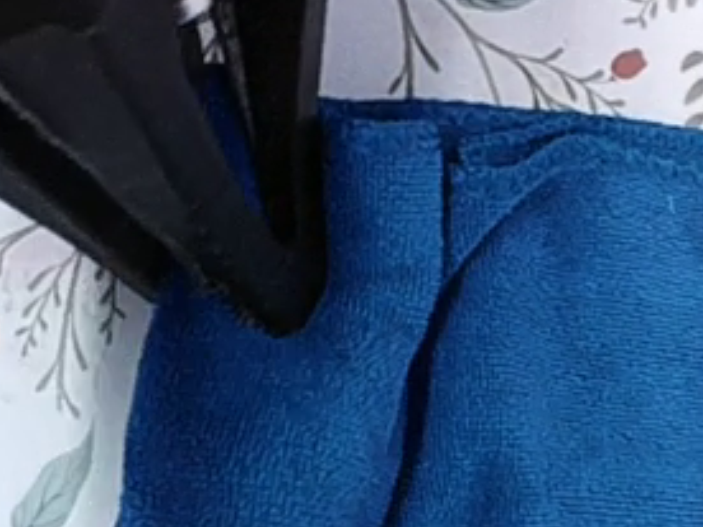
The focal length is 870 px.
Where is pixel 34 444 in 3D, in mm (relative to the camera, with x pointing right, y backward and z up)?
(-63, -162, -36)

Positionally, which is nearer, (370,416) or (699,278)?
(370,416)

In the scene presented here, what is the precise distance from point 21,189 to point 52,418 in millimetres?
61

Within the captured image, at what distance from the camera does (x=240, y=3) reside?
13.5 centimetres

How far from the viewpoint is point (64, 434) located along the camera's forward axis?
16.3 cm

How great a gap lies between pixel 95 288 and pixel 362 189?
0.192 ft

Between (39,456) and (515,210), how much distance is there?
106mm

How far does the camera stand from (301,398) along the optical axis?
141 mm

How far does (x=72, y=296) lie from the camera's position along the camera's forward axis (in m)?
0.17

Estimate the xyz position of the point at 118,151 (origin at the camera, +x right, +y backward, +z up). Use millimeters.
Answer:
(-29, -105, 14)

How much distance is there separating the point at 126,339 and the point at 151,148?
2.83 inches

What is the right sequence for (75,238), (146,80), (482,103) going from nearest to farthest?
1. (146,80)
2. (75,238)
3. (482,103)

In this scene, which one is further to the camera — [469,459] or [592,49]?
[592,49]

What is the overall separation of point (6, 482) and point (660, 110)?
161mm

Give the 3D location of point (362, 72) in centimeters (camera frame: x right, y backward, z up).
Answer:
(0.3, -17.9, 4.0)

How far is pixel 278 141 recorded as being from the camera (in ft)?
0.47

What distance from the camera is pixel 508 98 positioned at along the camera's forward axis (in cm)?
18.2

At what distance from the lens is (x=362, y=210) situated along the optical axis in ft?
0.49

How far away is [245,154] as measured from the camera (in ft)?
0.47

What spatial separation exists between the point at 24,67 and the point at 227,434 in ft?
0.22

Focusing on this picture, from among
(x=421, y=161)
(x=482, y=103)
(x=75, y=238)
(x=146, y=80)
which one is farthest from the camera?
(x=482, y=103)

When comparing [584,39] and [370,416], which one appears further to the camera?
[584,39]

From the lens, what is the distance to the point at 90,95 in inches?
3.79
